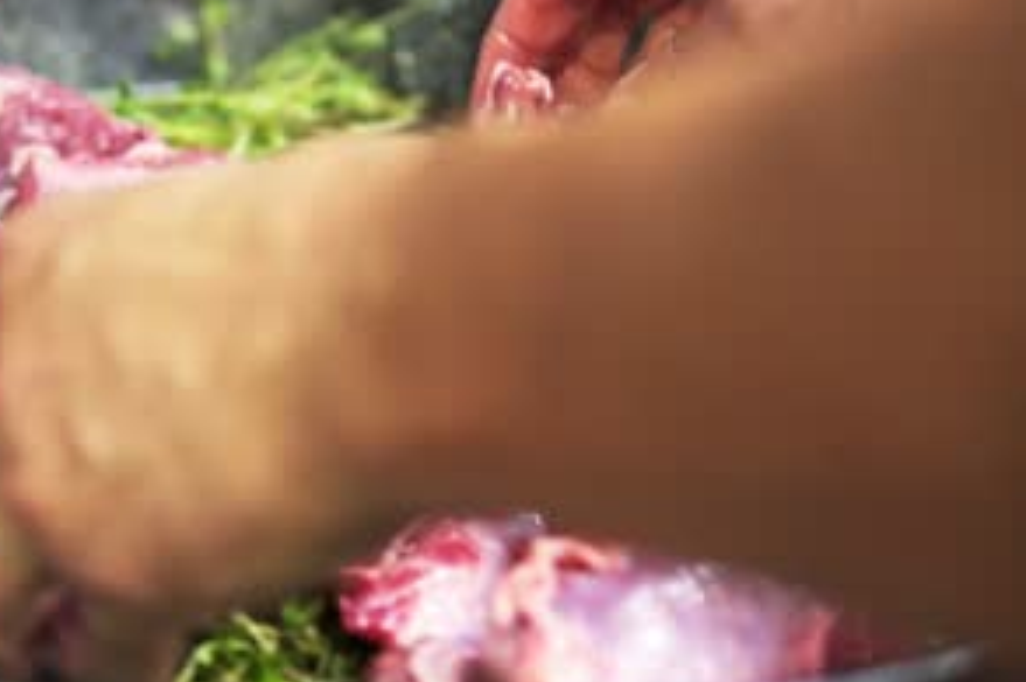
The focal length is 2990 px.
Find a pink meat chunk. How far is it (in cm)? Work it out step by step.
Position in the image: (579, 627)
Endpoints: (341, 606), (880, 648)
Size in pixels = √((880 - 341)² + (648 - 606)²) = 541 px
Actual size ≈ 10.0 cm
Depth = focal length · actual size / size in pixels = 2990 · 10.0 / 541 = 55.3 cm
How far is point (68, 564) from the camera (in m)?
0.46
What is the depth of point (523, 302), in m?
0.42
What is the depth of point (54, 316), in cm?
45.2
